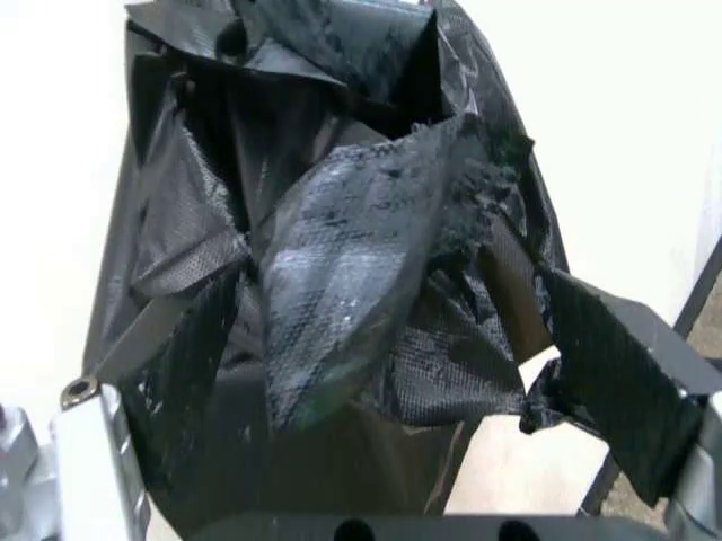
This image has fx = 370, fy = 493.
* **distance from camera to the spot at 116,230:** 172 mm
* **farthest of the spot at 220,503 and the spot at 713,179:** the spot at 713,179
* **the spot at 502,46 camera range:** 349 mm
